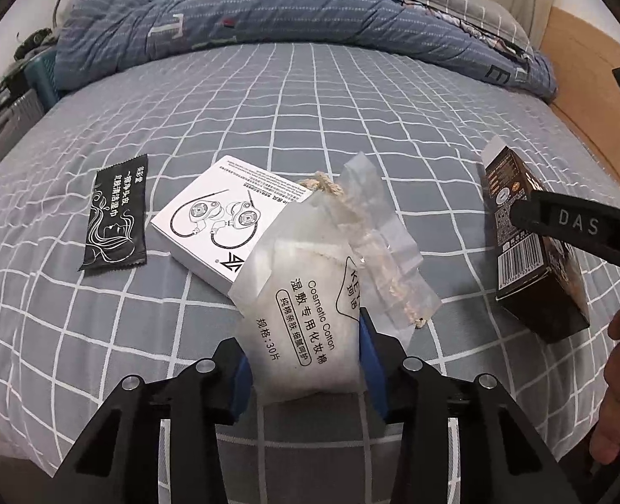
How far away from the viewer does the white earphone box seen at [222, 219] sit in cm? 13.1 cm.
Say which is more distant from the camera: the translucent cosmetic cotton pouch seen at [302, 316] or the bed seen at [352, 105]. The bed.
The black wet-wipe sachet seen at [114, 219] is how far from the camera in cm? 16.8 cm.
